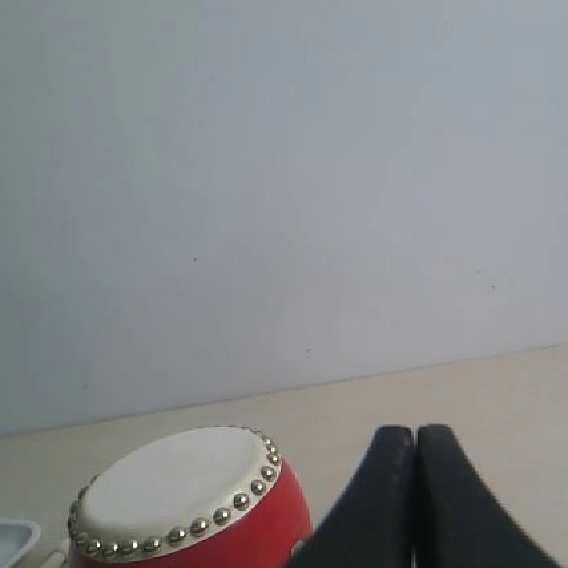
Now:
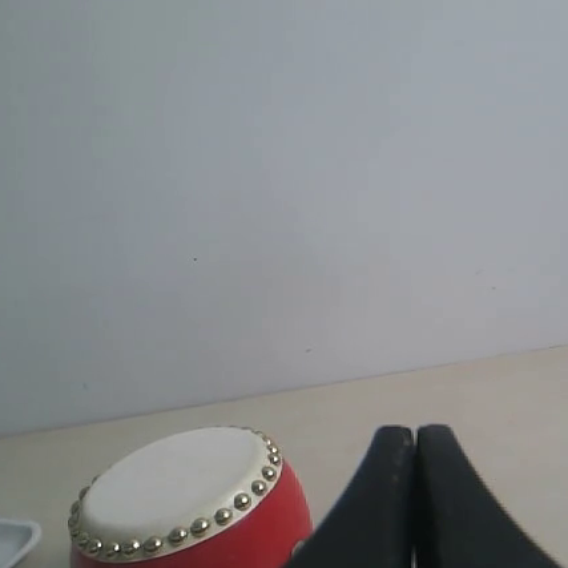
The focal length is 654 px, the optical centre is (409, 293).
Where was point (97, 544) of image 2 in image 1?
[96, 544]
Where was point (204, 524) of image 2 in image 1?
[203, 524]
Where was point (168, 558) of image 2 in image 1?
[167, 558]
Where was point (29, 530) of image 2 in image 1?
[29, 530]
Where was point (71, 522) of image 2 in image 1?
[70, 521]
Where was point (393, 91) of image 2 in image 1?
[392, 90]
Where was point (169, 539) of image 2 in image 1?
[168, 539]
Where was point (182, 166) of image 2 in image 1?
[182, 166]
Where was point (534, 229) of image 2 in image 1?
[534, 228]
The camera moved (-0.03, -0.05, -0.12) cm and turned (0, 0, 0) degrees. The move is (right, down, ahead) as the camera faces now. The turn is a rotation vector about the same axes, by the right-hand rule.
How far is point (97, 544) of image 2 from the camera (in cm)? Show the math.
Match in image 1: (96, 544)
Lens distortion: small
With the camera's turn undone = (96, 544) rotated by (0, 0, 0) degrees = (96, 544)
Shift in x = 96 − 97 = -1 px, too small to triangulate
Depth ≈ 34.4 cm
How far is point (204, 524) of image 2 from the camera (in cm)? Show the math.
Match in image 1: (203, 524)
Lens distortion: small
With the camera's turn undone = (203, 524) rotated by (0, 0, 0) degrees = (203, 524)
Shift in x = 203 − 204 = -1 px, too small to triangulate
Depth ≈ 34.3 cm
